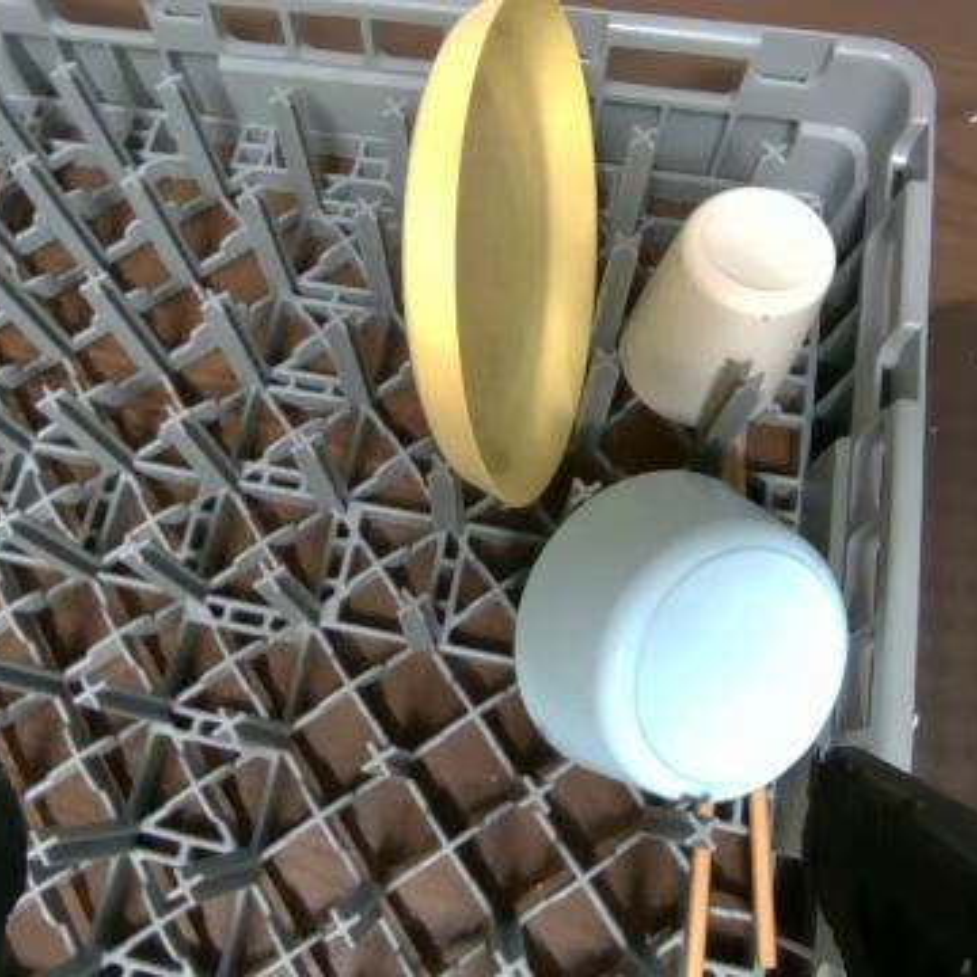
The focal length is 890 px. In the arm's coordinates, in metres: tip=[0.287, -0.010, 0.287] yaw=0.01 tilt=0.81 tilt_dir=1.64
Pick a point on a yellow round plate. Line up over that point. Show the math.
Yellow round plate: at (500, 158)
Where the gripper would land: (436, 810)
Gap right in the image ≈ 0.027 m
Gap up in the image ≈ 0.241 m
Image right, in the arm's axes = (cos(yaw), sin(yaw)) = (cos(0.01), sin(0.01)) = (1.000, 0.010)
Image up, in the arm's axes = (-sin(yaw), cos(yaw)) = (-0.010, 1.000)
Move = gap right × image right + gap up × image up = 0.027 × (1.000, 0.010) + 0.241 × (-0.010, 1.000) = (0.025, 0.241) m
New position = tip + move = (0.287, -0.010) + (0.025, 0.241) = (0.312, 0.231) m
Length of the move = √(0.025² + 0.241²) = 0.242 m
Lined up to begin with (within 0.02 m)? 0.242 ≥ 0.02, so no
